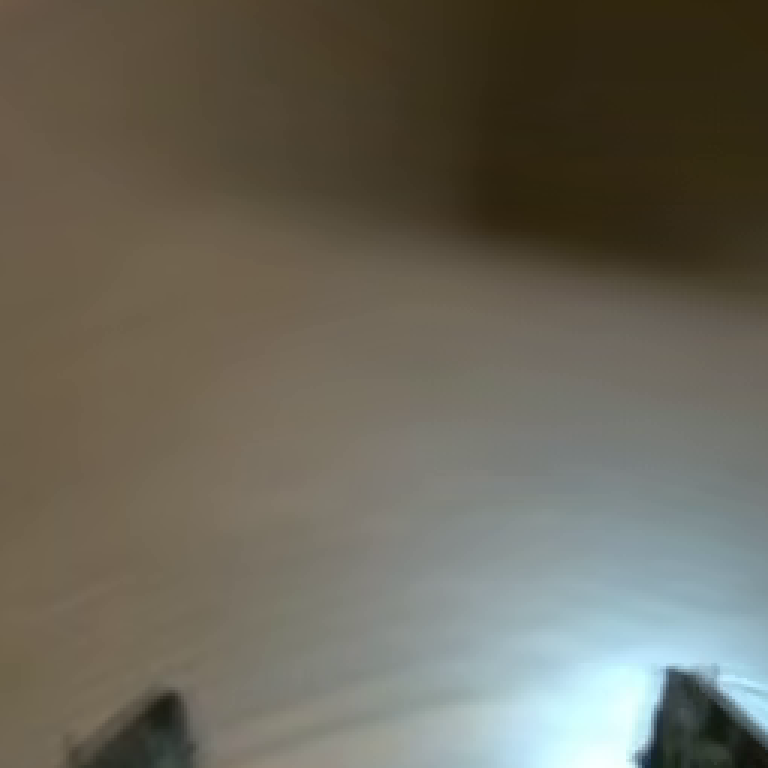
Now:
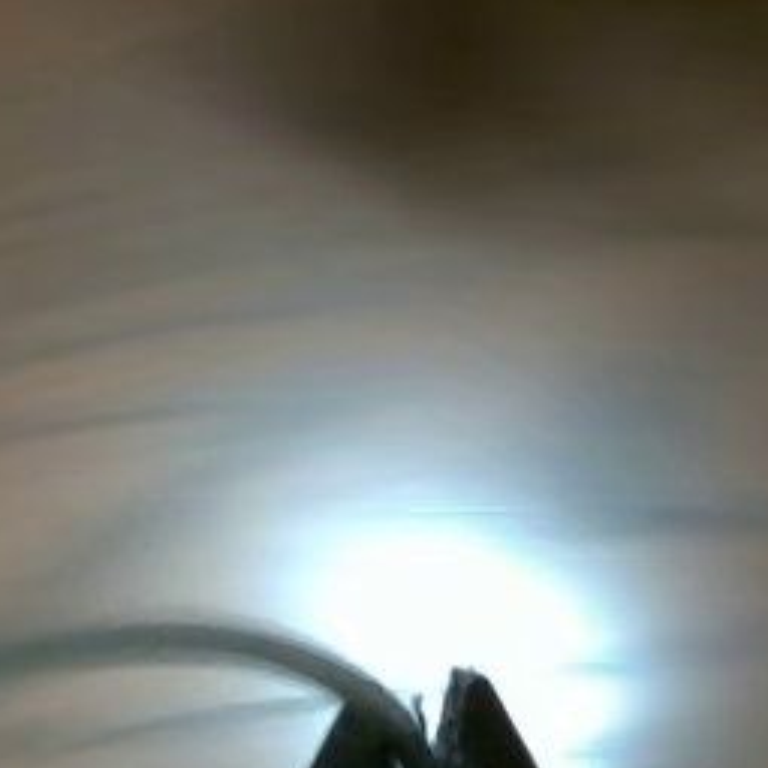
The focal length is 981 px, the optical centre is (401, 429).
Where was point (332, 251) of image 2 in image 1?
[399, 629]
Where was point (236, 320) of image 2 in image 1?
[336, 697]
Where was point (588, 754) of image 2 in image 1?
out of view
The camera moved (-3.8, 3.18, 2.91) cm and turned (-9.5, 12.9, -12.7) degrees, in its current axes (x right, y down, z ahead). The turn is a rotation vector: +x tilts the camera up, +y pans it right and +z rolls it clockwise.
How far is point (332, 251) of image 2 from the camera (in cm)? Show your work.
Match in image 1: (399, 629)
Lens distortion: small
With the camera's turn undone = (399, 629) rotated by (9.5, -12.9, 12.7) degrees = (151, 438)
Parallax in y = 438 - 251 = 187 px
Pixels from centre = 438 - 429 = 9 px
Depth = (focal length * move down - pixels from centre * move ahead) / parallax = (981 * 3.18 - 9 * 2.91) / 187 = (3119.58 - 26.19) / 187 = 3093.39 / 187 = 16.5 cm
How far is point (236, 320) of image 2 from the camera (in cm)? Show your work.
Match in image 1: (336, 697)
Lens distortion: small
With the camera's turn undone = (336, 697) rotated by (9.5, -12.9, 12.7) degrees = (72, 492)
Parallax in y = 492 - 320 = 172 px
Pixels from centre = 492 - 429 = 63 px
Depth = (focal length * move down - pixels from centre * move ahead) / parallax = (981 * 3.18 - 63 * 2.91) / 172 = (3119.58 - 183.33) / 172 = 2936.25 / 172 = 17.1 cm
